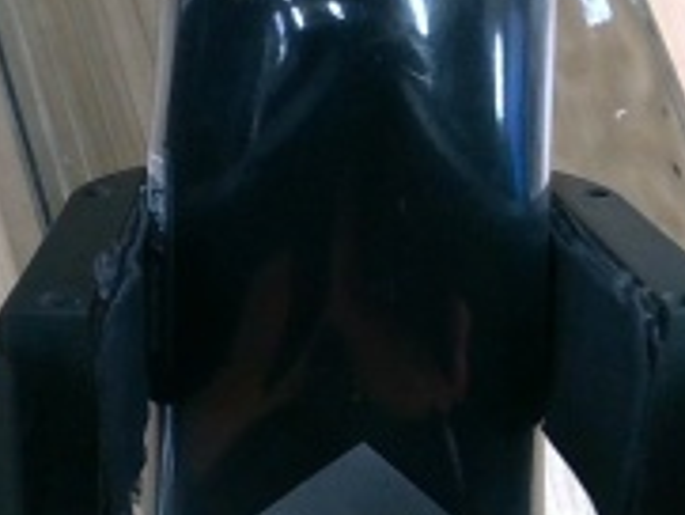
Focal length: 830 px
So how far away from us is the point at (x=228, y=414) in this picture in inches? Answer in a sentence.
The point at (x=228, y=414) is at a depth of 3.1 in.
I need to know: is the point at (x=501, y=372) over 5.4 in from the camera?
no
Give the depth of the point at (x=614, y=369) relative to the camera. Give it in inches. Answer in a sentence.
Along the camera's viewing axis, the point at (x=614, y=369) is 3.0 in out.
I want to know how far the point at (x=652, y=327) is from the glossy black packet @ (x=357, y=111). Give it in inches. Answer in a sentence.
The 3D distance between the point at (x=652, y=327) and the glossy black packet @ (x=357, y=111) comes to 1.2 in.
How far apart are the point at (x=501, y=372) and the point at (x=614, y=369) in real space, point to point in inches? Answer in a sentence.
The direct distance between the point at (x=501, y=372) and the point at (x=614, y=369) works out to 0.4 in.
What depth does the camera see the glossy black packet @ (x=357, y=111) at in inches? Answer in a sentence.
The depth of the glossy black packet @ (x=357, y=111) is 2.8 in.
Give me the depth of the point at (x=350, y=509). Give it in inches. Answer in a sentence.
The scene depth at the point at (x=350, y=509) is 3.1 in.
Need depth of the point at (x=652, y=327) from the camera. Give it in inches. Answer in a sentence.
The estimated depth of the point at (x=652, y=327) from the camera is 2.8 in.
